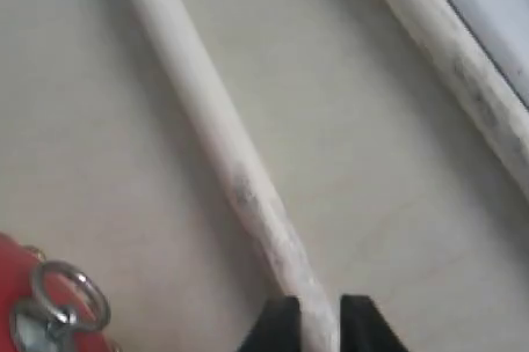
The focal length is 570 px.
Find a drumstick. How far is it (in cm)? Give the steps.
Position in the image: (254, 199)
Edges: (220, 181), (261, 161)
Span in the image = √((261 − 220)² + (181 − 161)²) = 46 px
Physical span ≈ 1.4 cm
Distance from the camera = focal length × physical span / span in the image = 570 × 1.4 / 46 = 17.3 cm
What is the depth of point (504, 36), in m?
0.17
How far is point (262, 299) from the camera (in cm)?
16.7
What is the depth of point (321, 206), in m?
0.17
